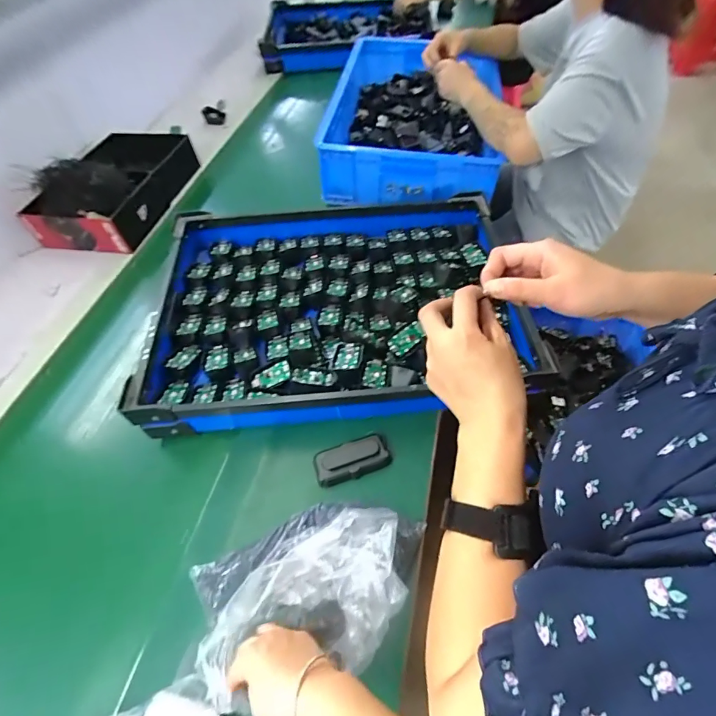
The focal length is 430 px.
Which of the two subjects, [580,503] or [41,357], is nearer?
[580,503]

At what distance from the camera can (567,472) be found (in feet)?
0.768

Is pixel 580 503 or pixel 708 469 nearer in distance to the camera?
pixel 708 469

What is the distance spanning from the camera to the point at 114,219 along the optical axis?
0.954 m

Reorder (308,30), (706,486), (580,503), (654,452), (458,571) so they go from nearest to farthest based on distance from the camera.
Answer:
(706,486)
(654,452)
(580,503)
(458,571)
(308,30)

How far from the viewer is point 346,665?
45.1 centimetres

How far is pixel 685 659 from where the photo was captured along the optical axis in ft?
0.397

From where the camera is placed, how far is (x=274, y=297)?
789 millimetres

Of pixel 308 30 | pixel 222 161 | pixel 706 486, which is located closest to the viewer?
pixel 706 486

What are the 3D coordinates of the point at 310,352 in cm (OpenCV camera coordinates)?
(-7.2, -0.8, 66.4)

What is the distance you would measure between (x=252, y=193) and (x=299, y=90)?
47.5 centimetres

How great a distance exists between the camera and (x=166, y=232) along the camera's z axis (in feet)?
3.242

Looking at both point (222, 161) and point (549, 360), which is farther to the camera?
point (222, 161)

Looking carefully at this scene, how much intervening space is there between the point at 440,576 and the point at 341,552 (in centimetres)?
20.7

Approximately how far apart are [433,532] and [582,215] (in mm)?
874

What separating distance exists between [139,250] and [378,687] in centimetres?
90.5

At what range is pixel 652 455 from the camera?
0.631 ft

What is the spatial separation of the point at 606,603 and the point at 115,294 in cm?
95.3

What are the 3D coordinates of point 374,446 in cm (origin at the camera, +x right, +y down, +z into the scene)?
(2.4, 12.6, 60.9)

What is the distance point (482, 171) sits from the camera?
2.717 ft

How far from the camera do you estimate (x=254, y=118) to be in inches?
51.10

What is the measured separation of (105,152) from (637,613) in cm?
124.3

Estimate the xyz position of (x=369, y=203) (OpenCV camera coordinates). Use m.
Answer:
(0.026, -0.332, 0.917)
